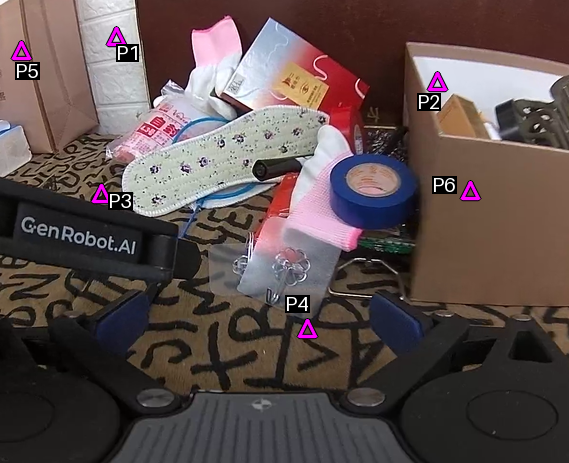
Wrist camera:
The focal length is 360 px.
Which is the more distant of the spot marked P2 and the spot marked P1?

The spot marked P1.

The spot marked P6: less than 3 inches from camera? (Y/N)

N.

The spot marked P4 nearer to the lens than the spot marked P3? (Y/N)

Y.

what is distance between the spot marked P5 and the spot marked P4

19.8 inches.

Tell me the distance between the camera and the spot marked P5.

13.7 inches.

